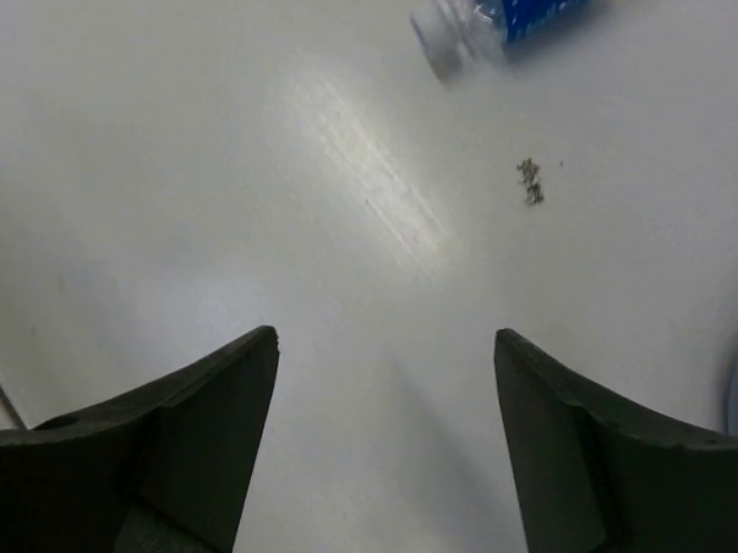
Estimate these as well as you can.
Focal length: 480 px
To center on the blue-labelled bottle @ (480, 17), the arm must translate right.
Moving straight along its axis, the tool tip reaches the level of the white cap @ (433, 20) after two hundred twenty-three millimetres.
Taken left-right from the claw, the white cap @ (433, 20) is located twenty-three millimetres to the right.
